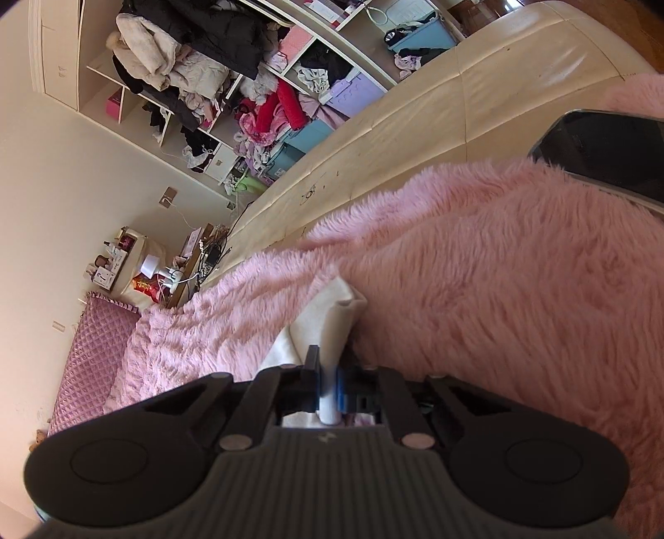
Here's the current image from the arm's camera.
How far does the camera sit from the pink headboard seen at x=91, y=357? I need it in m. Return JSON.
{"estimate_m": 1.49}

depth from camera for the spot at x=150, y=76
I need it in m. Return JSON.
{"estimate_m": 1.35}

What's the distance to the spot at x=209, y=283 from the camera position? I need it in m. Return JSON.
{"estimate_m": 0.93}

